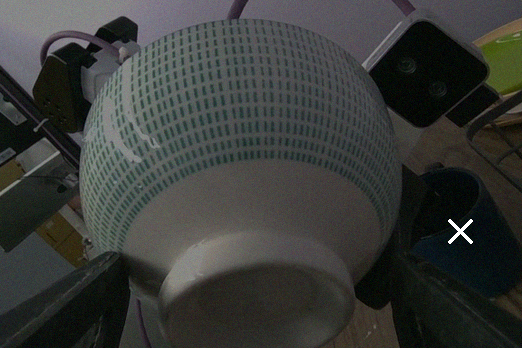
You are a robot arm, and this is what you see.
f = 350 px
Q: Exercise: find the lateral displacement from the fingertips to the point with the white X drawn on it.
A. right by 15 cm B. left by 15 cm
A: A. right by 15 cm
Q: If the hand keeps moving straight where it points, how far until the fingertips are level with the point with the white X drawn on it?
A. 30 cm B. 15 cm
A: B. 15 cm
